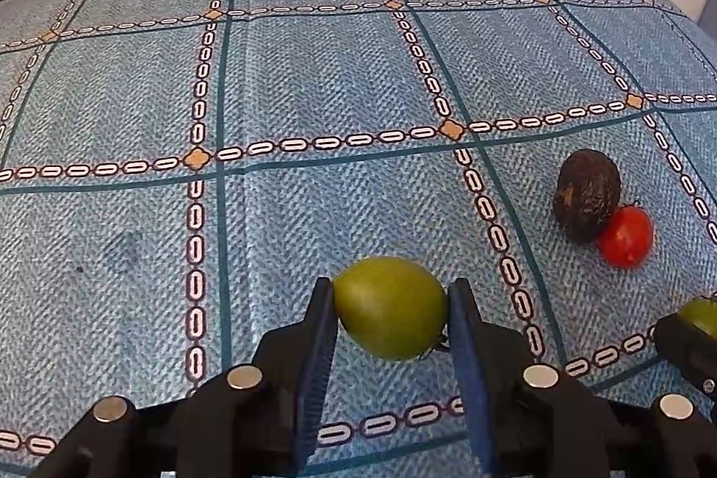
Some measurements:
Operator: narrower than 1.1 cm, the yellow-green tomato located at (391, 307)?
Robot: no
Operator: Give me the range from the camera to the avocado located at (587, 195).
Robot: about 17.5 cm
Operator: How far apart, point to point, are the avocado located at (587, 195) and the yellow-green tomato located at (391, 307)?
Robot: about 10.9 cm
Operator: Depth of the yellow-green tomato located at (391, 307) from the viewer?
Robot: about 10.6 cm
